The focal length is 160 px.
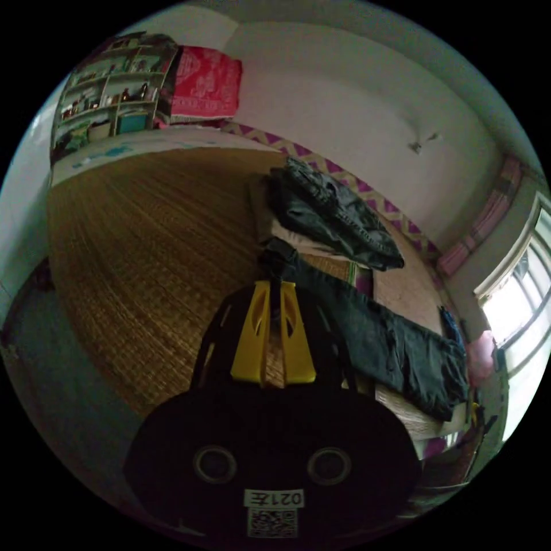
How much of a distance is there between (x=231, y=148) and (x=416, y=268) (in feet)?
6.128

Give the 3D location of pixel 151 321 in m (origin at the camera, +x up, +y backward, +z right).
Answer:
(-0.058, -0.187, -0.182)

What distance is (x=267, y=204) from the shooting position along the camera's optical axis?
41.8 centimetres

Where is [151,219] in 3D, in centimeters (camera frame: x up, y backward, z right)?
(14.5, -29.5, -29.9)

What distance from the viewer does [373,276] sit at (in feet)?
1.926

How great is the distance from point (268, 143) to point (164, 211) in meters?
2.280

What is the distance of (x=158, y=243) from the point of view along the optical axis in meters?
0.269

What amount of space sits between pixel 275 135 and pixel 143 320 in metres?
2.553

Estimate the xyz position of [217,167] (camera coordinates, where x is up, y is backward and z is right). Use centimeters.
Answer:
(53.7, -62.6, -29.0)

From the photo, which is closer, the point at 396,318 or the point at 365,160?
the point at 396,318

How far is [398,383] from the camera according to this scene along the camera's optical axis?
0.304 meters

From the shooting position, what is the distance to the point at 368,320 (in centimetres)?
38.1

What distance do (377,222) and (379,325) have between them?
38.2cm

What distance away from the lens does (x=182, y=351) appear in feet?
0.618

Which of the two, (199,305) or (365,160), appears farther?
(365,160)

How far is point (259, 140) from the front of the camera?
1774 mm

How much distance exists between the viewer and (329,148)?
5.325 ft

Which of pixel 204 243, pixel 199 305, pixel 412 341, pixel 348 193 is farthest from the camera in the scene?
pixel 348 193

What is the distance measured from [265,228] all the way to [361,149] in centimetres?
217.6

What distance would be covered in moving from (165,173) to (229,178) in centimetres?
26.7

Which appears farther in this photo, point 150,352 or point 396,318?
point 396,318

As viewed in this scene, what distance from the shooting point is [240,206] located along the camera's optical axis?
45.6cm

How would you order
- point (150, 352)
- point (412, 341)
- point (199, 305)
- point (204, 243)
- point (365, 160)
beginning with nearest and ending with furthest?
point (150, 352), point (199, 305), point (204, 243), point (412, 341), point (365, 160)
